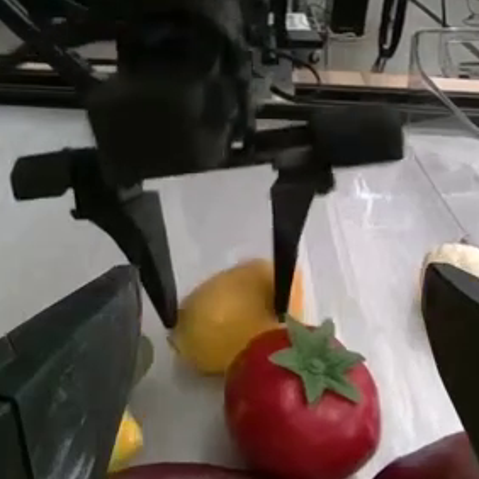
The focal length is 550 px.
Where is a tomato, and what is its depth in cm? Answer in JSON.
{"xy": [301, 396], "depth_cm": 23.1}
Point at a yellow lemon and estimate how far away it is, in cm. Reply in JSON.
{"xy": [226, 311], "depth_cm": 28.9}
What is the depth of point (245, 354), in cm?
25.6
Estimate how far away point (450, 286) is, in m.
0.094
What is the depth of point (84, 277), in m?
0.380
